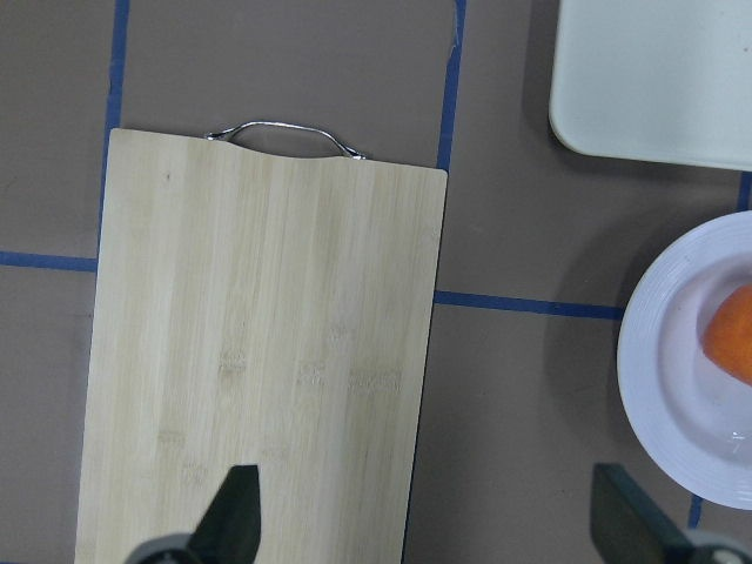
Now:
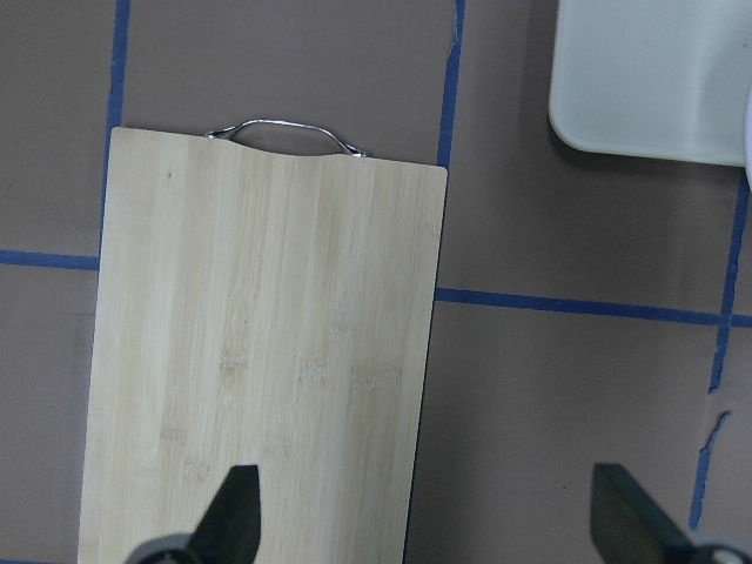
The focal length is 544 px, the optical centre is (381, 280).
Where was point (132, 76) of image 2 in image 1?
[131, 77]
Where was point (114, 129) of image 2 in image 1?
[113, 130]
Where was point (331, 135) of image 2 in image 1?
[331, 137]
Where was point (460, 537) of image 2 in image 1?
[457, 539]
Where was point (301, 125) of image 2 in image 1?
[301, 127]
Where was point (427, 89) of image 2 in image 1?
[427, 92]
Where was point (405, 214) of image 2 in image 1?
[405, 217]
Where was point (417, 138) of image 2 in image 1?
[417, 140]
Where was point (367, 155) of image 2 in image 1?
[366, 158]
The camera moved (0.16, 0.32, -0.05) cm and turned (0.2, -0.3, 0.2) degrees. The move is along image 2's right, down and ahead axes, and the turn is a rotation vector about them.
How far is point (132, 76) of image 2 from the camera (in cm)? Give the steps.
Same point in image 1: (131, 77)
Lens distortion: small
Without the rotation = (131, 77) rotated by (-0.2, 0.3, -0.2) degrees = (134, 81)
Disparity in y = 81 - 76 = 5 px, too small to triangulate
Estimated depth: about 38.7 cm
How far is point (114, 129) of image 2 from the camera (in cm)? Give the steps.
Same point in image 1: (113, 130)
Lens distortion: small
Without the rotation = (113, 130) rotated by (-0.2, 0.3, -0.2) degrees = (116, 133)
Disparity in y = 133 - 129 = 4 px, too small to triangulate
Estimated depth: about 38.2 cm
